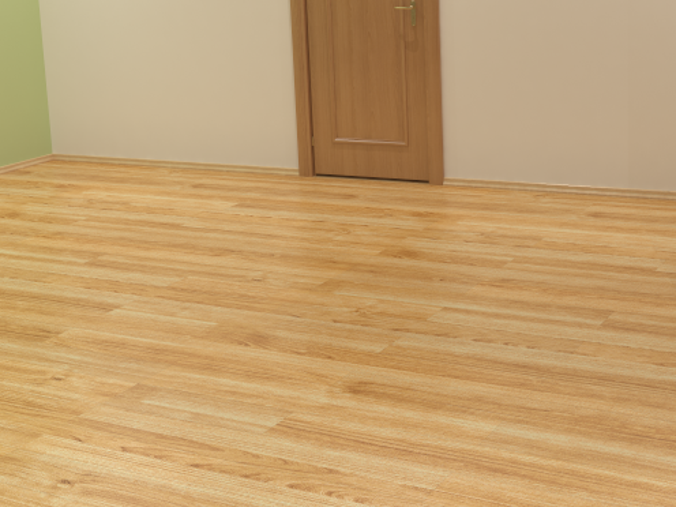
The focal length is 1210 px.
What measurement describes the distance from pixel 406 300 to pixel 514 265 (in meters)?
0.71

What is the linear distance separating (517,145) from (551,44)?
2.08 ft

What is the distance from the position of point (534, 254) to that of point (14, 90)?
4410mm

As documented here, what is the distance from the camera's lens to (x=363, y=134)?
7.67 m

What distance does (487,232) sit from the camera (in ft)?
20.6

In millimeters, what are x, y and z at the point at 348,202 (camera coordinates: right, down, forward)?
(59, -302, 7118)

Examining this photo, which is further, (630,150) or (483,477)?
(630,150)

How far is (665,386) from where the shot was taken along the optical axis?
4.15 meters

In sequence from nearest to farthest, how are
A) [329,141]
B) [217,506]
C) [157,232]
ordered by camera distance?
[217,506] < [157,232] < [329,141]

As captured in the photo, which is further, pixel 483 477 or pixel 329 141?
pixel 329 141

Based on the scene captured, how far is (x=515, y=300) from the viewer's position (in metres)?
5.14

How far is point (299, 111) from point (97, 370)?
3.62 m

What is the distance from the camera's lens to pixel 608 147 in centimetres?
691

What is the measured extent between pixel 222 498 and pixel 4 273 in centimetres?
283

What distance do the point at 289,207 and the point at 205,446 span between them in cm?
335

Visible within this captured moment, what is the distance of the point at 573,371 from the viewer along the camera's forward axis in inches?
170

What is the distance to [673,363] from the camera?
4361mm

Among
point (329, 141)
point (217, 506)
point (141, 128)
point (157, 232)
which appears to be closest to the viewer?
point (217, 506)

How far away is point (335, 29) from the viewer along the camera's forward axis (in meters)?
7.57

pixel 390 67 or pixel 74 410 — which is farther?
pixel 390 67

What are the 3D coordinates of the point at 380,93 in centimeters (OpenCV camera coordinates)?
(27, -100, 753)

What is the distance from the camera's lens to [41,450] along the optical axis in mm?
3835

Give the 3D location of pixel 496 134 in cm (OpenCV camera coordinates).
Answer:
(95, -71, 722)
